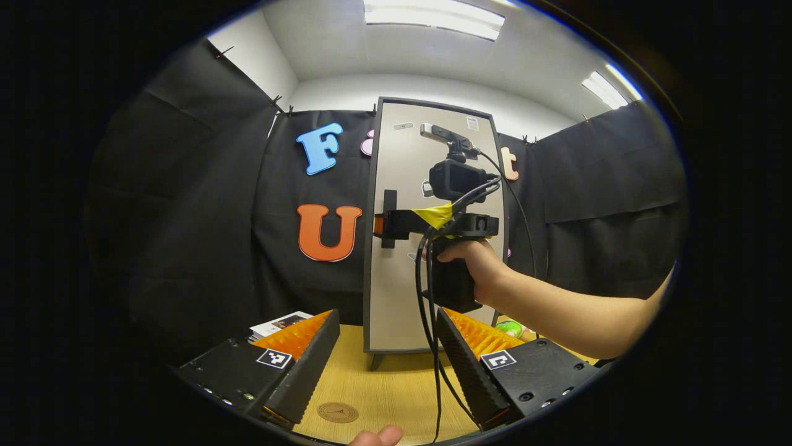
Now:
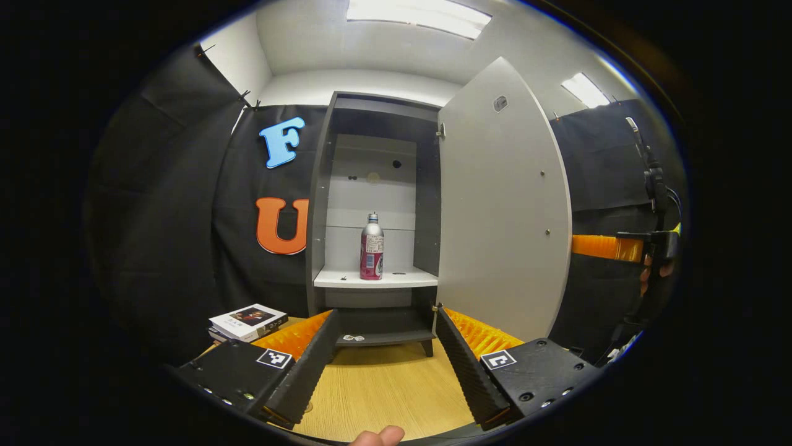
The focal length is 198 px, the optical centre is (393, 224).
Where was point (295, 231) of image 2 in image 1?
[339, 239]
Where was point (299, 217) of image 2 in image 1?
[343, 224]
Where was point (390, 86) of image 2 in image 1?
[423, 90]
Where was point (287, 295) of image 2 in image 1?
[330, 303]
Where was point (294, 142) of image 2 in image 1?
[334, 148]
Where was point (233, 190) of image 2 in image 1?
[272, 196]
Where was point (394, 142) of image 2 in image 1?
hidden
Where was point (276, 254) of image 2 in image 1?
[319, 262]
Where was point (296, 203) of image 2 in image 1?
[339, 210]
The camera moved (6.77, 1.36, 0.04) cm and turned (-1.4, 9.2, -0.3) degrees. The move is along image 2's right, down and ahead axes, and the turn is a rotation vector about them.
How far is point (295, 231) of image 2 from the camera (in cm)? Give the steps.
In image 1: (339, 239)
Lens distortion: too large to triangulate
Depth by eye ≈ 80.6 cm
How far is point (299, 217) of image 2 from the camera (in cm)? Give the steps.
In image 1: (343, 224)
Lens distortion: too large to triangulate
Depth by eye ≈ 82.4 cm
